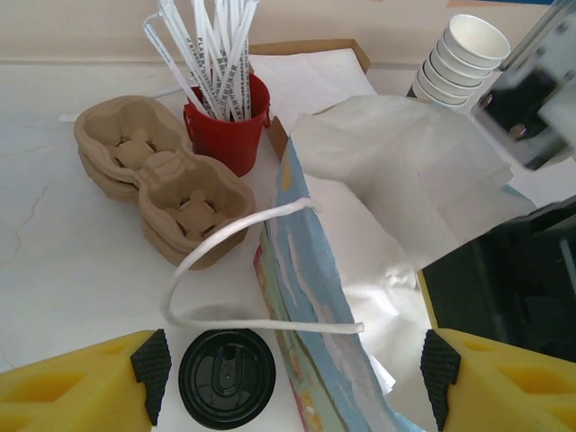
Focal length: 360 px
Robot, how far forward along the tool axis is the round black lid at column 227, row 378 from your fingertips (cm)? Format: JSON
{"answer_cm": 16.9}
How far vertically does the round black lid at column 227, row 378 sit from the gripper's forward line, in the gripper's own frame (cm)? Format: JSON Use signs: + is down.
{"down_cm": 21.8}
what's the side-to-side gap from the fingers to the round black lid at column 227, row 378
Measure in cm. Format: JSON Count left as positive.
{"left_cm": 6.2}
